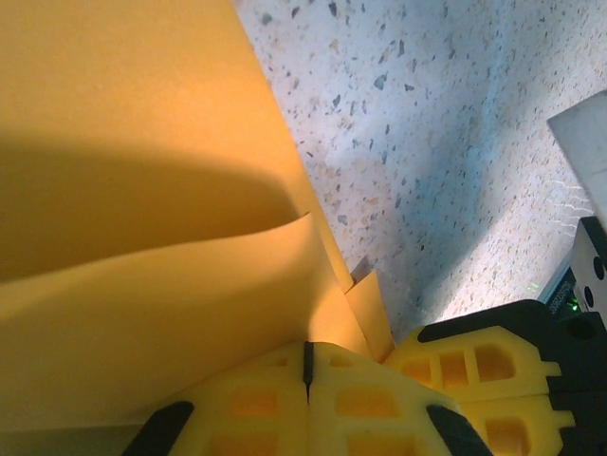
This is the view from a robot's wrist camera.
how far away is the paper at x=142, y=189 from the point at x=291, y=228
Use m.
Answer:
Approx. 0.031 m.
depth check: the point at x=391, y=281 vs the point at x=74, y=336, which is farther
Answer:
The point at x=391, y=281.
Which is farther from the spot the photo was taken from, the point at x=547, y=265 or the point at x=149, y=414?
Answer:
The point at x=547, y=265.
What's the camera's distance to the point at x=270, y=17, in m?
Answer:
Approx. 0.060 m.
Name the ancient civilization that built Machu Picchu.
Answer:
Machu Picchu was built by the Inca civilization.
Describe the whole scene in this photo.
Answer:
Folded orange-yellow material that looks like paper fills much of the left side, above a speckled pale surface. Yellow and black gripper fingers reach in from the bottom edge. Light and shadow fall across the scene, and parts of some grey and black equipment show at the right.
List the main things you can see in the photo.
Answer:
There is folded orange-yellow paper-like material, a speckled pale surface, yellow and black gripper fingers, and some grey and black equipment.
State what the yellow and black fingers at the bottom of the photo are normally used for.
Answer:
They are normally used for gripping and holding objects.
